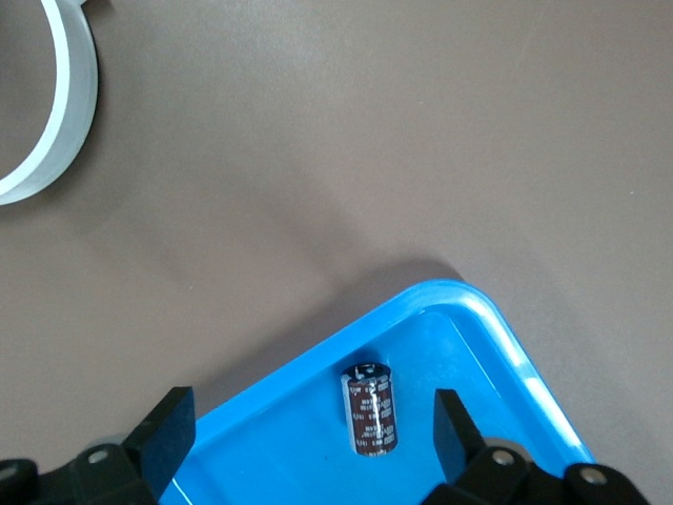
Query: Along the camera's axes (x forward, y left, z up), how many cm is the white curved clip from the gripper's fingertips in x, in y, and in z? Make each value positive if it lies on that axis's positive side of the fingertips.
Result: (6.7, 15.2, 12.5)
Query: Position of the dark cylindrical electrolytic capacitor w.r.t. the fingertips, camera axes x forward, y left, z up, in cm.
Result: (6.4, -2.5, -0.9)
